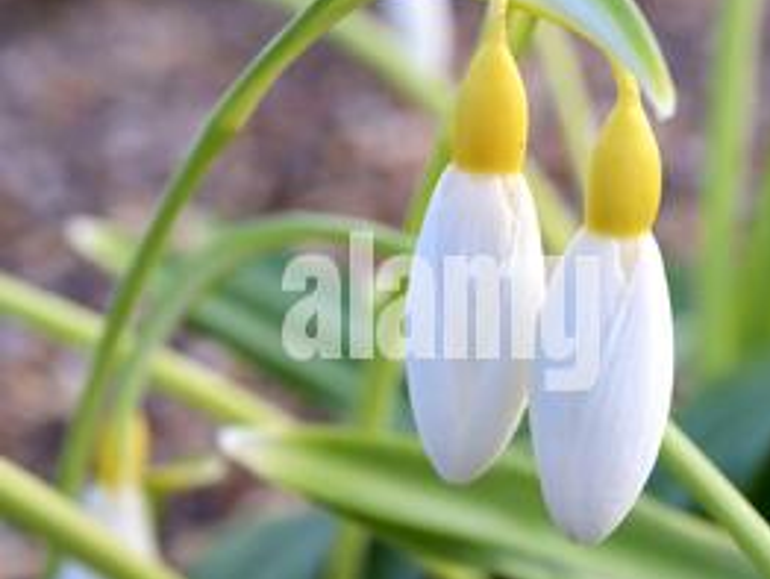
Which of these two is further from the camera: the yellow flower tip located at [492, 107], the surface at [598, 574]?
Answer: I'd go with the surface at [598, 574].
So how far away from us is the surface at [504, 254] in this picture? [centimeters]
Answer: 23 centimeters or so.
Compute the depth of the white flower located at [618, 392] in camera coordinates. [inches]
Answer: 9 inches or so.
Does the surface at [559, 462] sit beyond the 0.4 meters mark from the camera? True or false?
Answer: false
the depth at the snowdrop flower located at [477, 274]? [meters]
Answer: Roughly 0.23 meters.
